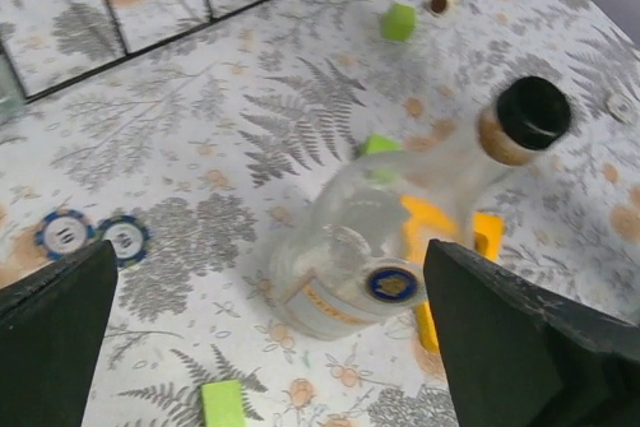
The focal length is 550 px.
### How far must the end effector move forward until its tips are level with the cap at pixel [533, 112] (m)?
~0.069 m

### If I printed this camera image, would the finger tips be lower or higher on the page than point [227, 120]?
Lower

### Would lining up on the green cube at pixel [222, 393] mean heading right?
No

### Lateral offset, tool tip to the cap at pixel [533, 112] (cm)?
9.6 cm right

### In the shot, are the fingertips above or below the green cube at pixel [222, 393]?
Above

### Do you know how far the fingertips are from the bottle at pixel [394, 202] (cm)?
~13.3 cm

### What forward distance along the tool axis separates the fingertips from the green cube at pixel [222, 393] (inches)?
~1.8 in

